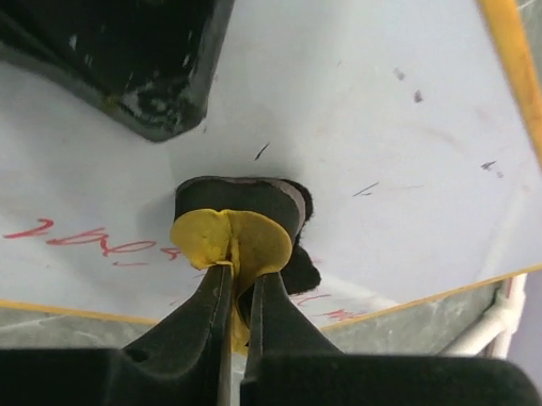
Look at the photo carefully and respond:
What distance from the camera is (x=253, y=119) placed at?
0.367 ft

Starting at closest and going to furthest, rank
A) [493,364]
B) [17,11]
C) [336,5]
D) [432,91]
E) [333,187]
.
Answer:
[493,364]
[17,11]
[336,5]
[432,91]
[333,187]

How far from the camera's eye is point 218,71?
9.9 cm

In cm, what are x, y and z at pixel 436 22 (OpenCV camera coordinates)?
(3.4, -3.7, 9.6)

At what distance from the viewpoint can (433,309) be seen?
518 mm

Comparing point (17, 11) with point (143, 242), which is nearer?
point (17, 11)

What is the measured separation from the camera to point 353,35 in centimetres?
9.6

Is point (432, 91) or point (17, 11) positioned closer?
point (17, 11)

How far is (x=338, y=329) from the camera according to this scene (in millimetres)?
413

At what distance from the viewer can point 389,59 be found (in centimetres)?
10.2

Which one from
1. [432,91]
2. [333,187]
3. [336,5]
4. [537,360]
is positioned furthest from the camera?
[537,360]

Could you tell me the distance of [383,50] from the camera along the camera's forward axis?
10.0 cm

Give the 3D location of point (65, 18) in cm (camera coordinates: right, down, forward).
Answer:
(-3.0, -2.7, 6.8)

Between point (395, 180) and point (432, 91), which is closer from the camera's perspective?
point (432, 91)

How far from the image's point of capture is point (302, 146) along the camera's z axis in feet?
0.40

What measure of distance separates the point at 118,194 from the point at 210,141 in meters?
0.03

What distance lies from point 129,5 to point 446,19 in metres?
0.06

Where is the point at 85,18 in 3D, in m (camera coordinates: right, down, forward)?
(-0.027, -0.027, 0.068)

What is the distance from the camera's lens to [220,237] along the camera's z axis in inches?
4.95

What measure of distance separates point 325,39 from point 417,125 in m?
0.04

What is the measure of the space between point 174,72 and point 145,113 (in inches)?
0.42

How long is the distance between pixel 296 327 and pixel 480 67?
0.07 m
